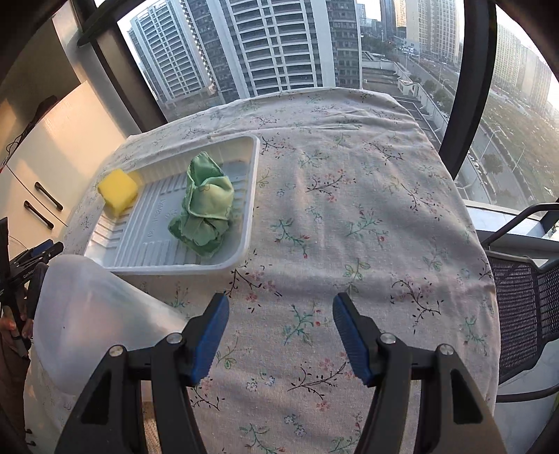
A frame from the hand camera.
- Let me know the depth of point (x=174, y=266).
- Estimated at 18.1cm.
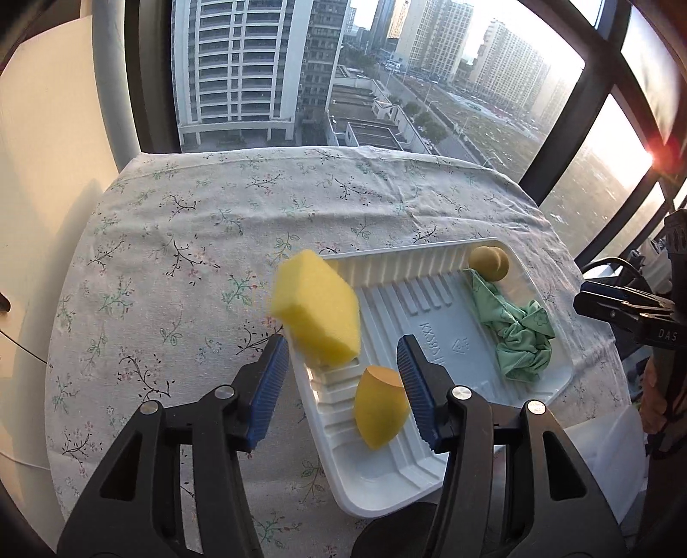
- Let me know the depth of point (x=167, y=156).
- Estimated at 31.8cm.
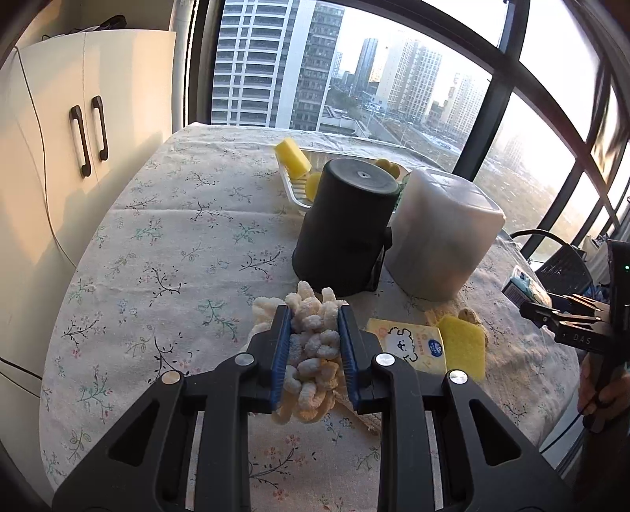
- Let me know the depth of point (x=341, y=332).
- Estimated at 10.2cm.
